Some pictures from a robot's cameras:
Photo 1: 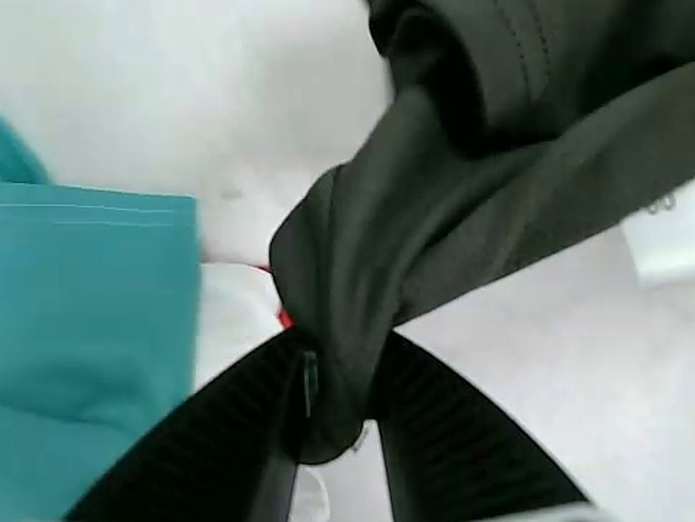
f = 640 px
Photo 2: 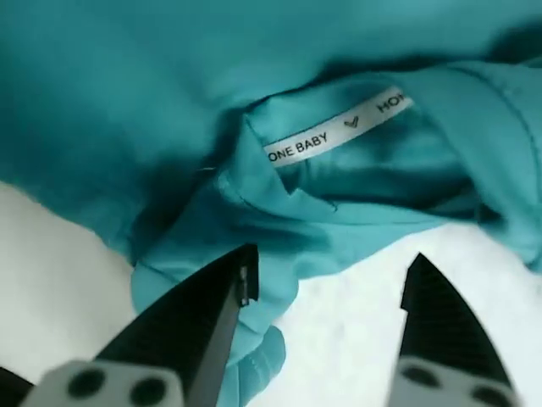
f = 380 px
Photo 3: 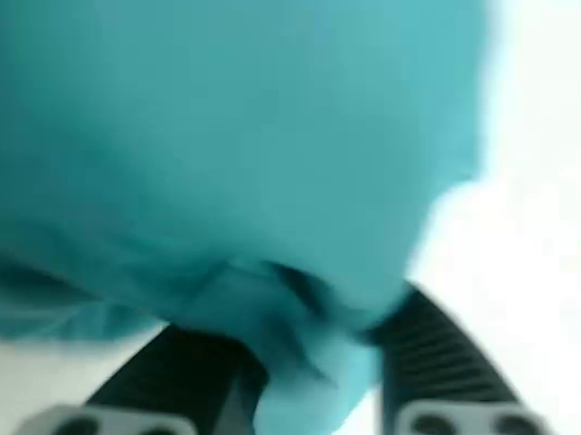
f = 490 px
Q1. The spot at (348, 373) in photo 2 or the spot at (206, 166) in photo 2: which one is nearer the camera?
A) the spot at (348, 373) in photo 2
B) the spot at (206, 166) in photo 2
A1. B

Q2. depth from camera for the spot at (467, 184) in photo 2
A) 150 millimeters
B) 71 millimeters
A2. A

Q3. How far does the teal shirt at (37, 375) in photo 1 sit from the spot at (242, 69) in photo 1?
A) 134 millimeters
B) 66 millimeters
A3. A

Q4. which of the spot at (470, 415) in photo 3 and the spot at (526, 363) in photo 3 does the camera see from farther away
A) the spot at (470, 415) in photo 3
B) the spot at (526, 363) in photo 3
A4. B

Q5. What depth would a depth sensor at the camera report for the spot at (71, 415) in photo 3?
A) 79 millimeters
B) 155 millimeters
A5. A

